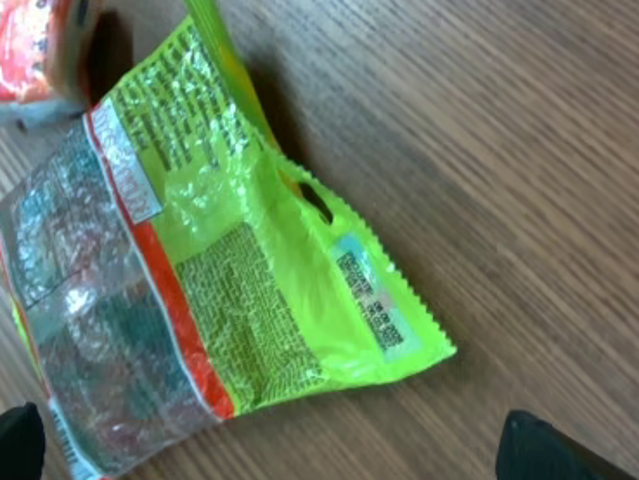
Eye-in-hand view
Horizontally, the red-and-white packet at (x=16, y=30) is offset from the gripper to the left.
In image space, the end effector points at the barcode at (x=85, y=475) after moving down.
Aligning the TCP with the barcode at (x=85, y=475) requires a shift to the left.
Depth-wise, along the approach, the red-and-white packet at (x=16, y=30) lies in front of the fingers by 152 mm.
